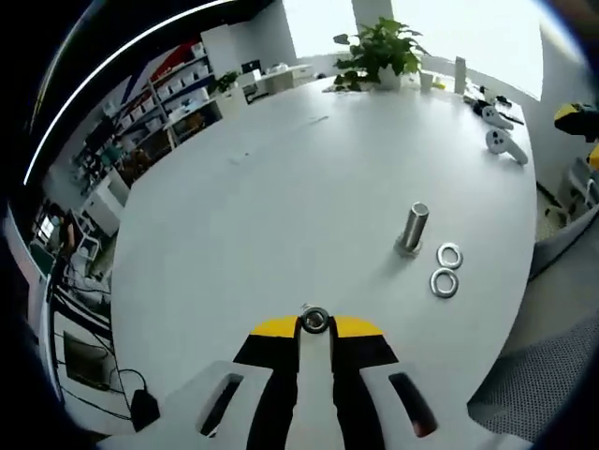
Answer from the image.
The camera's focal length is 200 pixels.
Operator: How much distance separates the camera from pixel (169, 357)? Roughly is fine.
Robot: about 17 cm
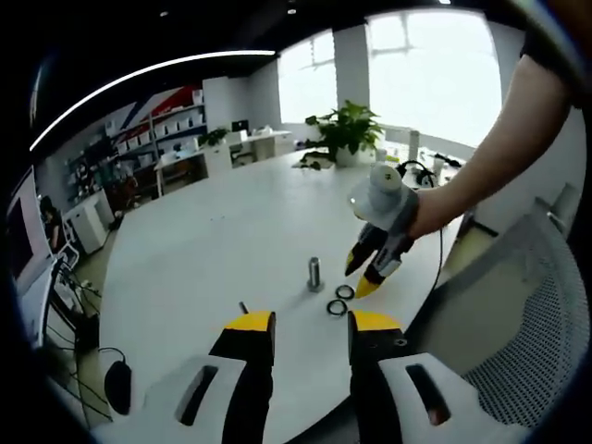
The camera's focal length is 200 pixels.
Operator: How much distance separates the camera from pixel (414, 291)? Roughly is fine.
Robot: about 31 cm
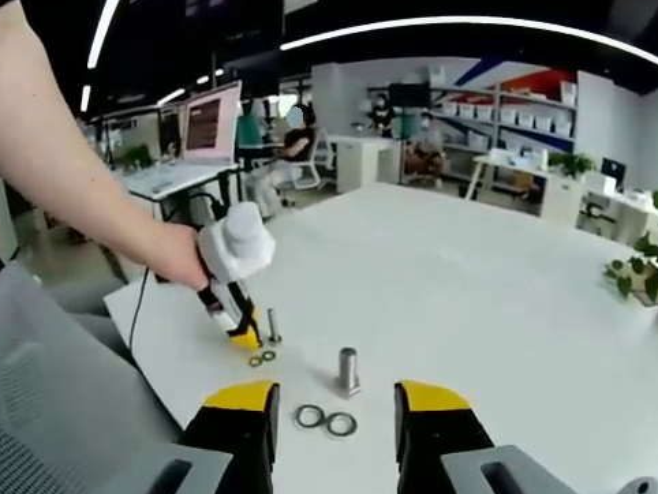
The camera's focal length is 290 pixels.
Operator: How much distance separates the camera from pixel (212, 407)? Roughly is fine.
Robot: about 8 cm
